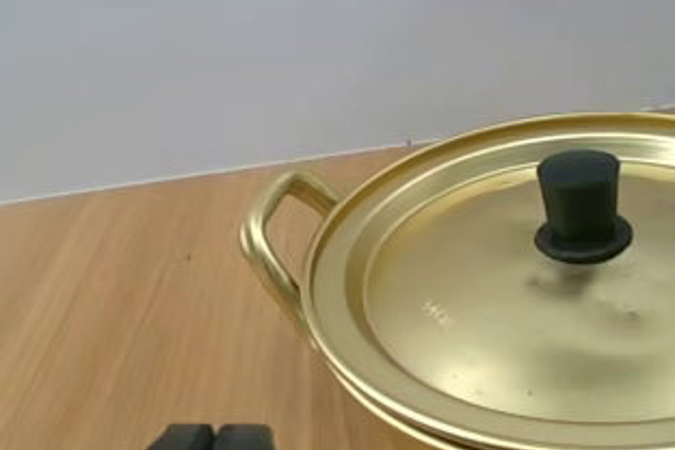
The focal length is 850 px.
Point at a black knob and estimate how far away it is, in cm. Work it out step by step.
Location: (585, 230)
Endpoints: (583, 150), (583, 262)
Span in the image = 262 - 150 = 112 px
True span ~ 3.2 cm
Distance from the camera = focal length * true span / span in the image = 850 * 3.2 / 112 = 24.3 cm
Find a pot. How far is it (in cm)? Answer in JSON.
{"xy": [609, 325], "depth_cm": 21.5}
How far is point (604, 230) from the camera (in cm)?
23.3
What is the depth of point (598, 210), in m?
0.229
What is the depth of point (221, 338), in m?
0.364
